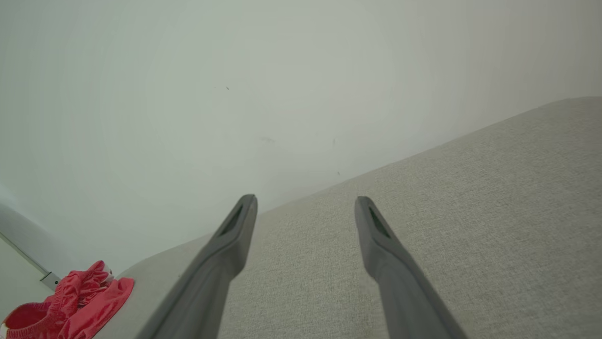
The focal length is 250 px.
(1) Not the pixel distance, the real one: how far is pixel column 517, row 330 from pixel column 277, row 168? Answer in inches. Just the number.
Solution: 24.1
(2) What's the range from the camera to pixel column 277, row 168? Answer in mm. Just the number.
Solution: 715
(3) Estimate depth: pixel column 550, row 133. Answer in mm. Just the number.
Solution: 287
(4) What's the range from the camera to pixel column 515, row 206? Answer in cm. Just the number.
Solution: 21.9
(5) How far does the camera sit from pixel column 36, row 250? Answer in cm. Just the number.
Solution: 104.5
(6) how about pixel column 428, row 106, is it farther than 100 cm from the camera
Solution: nope
